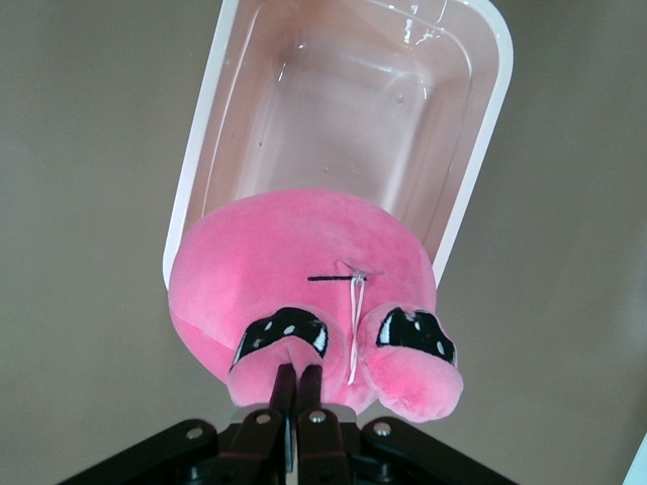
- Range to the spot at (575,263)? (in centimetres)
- Close to 49.0cm.
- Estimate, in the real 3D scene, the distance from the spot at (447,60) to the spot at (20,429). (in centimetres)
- It's about 69.1cm.
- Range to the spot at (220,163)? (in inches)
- The camera is 15.3in from the spot at (220,163).
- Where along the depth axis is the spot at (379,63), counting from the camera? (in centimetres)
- Looks like 43.5cm.
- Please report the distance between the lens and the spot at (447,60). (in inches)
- Maybe 15.4in.
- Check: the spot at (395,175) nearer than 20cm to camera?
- No.
